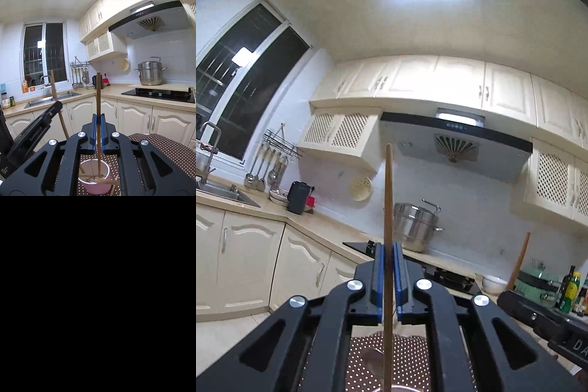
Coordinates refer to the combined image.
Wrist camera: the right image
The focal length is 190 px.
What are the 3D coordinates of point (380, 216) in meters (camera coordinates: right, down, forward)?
(-0.087, 0.156, 1.396)

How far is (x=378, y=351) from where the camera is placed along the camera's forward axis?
0.294m

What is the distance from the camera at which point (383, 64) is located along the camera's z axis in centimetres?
124.1

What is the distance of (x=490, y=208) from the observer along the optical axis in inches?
45.30

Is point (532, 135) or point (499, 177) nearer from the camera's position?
point (532, 135)

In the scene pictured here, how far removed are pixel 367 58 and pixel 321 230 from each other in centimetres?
149.9

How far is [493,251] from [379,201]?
91.5cm

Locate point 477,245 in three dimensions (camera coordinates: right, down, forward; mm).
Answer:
(578, 327, 1127)

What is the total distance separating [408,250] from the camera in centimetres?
94.3

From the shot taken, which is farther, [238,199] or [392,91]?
[392,91]

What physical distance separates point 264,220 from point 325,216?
734 mm

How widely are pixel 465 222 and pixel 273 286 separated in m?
1.359

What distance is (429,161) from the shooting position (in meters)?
1.374

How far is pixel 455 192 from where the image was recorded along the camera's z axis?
4.138 feet

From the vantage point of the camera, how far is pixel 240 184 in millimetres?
1072

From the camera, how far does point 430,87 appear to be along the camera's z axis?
40.96 inches

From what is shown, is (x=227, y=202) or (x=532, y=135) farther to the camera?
(x=532, y=135)
